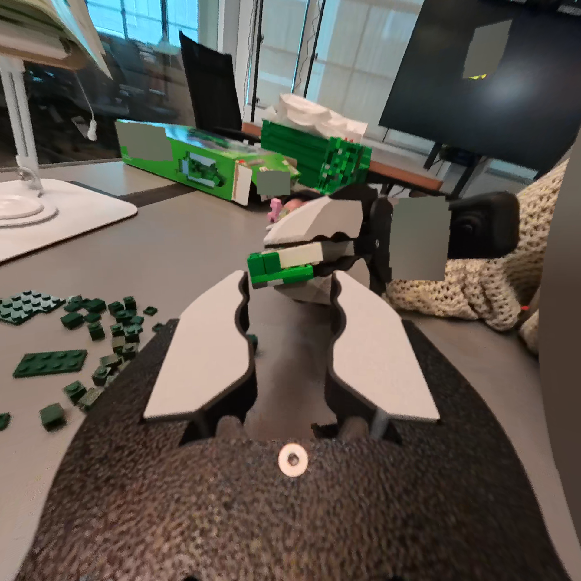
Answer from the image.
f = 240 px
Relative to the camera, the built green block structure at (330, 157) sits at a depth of 48.3 cm.
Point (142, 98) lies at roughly 291.8 cm from the camera.
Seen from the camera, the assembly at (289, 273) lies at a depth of 12.4 cm.
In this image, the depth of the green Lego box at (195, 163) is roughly 45.7 cm.
